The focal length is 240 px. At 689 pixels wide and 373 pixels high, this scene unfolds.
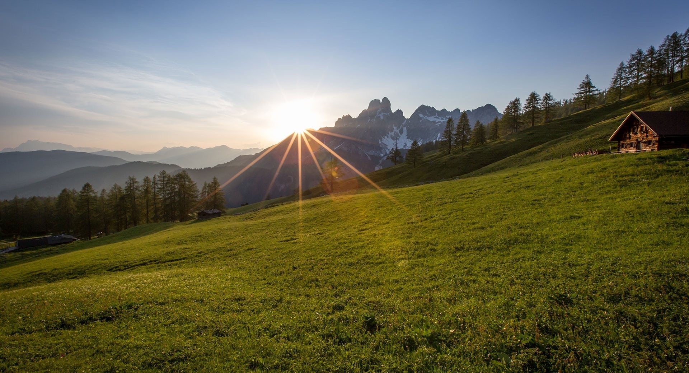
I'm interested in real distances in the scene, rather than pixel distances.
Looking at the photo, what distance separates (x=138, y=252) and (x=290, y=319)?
2940 centimetres

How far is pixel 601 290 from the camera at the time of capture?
9.55 metres

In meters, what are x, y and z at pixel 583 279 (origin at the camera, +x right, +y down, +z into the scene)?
(10.37, 4.02, 10.59)

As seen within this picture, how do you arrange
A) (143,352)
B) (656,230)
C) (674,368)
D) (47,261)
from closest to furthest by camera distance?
(674,368) → (143,352) → (656,230) → (47,261)

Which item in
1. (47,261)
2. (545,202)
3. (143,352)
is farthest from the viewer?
(47,261)

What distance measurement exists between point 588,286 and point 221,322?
52.2ft

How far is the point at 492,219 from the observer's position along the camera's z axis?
2019 cm

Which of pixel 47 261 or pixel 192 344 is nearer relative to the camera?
pixel 192 344

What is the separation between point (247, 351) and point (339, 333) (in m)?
3.52

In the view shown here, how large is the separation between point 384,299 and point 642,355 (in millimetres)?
8260

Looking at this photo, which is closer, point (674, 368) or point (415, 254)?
point (674, 368)

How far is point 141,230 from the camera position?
55750mm

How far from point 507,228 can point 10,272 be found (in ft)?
183

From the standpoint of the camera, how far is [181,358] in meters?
9.00

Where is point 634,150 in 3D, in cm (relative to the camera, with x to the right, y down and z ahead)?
(4300, -537, 3609)

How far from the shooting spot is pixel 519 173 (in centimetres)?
3550

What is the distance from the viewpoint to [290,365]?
27.1 feet

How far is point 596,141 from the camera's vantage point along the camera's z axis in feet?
168

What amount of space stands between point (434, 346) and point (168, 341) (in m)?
10.4

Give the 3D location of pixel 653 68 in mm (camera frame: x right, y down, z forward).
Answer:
(100089, -38223, 78938)

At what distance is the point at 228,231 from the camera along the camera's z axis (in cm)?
3647

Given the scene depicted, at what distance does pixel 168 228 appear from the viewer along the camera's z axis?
5453cm

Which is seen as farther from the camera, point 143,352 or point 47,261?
point 47,261
